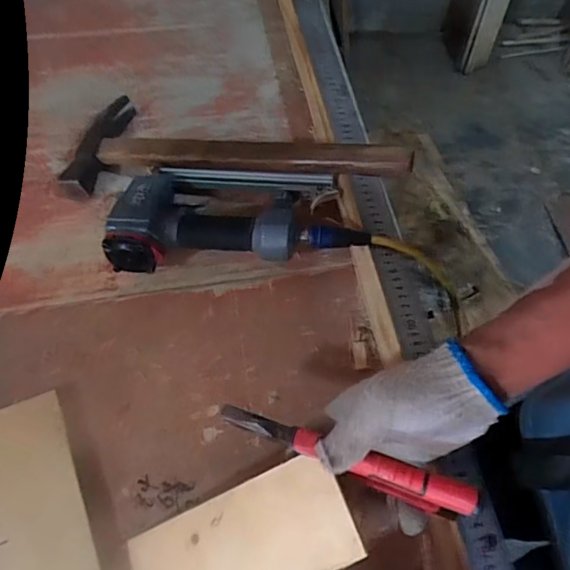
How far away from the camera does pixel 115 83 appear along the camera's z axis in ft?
2.153

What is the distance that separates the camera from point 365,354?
0.497m

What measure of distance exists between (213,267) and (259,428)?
18.9cm

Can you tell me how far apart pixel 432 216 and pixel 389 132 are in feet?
1.178

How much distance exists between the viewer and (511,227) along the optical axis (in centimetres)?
149.1

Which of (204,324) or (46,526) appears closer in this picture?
(46,526)

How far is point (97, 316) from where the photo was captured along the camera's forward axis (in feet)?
1.659

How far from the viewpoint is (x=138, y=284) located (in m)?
0.525

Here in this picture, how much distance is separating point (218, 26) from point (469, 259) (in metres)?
0.950

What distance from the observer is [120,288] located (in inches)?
20.65

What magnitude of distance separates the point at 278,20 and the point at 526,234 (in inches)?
43.04

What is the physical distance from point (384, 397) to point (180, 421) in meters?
0.226

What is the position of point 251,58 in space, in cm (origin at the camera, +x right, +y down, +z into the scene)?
(-4.9, -33.5, 70.0)

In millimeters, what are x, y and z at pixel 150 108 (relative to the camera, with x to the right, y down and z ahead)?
(-181, -237, 639)

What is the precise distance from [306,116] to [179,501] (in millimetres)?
479

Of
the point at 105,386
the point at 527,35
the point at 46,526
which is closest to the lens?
the point at 46,526

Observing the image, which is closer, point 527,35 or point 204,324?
point 204,324

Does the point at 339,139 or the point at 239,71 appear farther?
the point at 239,71

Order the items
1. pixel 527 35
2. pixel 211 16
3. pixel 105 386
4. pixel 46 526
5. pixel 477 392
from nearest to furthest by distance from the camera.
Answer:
1. pixel 477 392
2. pixel 46 526
3. pixel 105 386
4. pixel 211 16
5. pixel 527 35

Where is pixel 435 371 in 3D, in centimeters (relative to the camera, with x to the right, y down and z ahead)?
(10.4, 6.0, 32.7)

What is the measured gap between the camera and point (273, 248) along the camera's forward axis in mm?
493

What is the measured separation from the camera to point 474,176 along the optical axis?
5.198ft

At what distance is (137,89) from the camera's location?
0.654 m
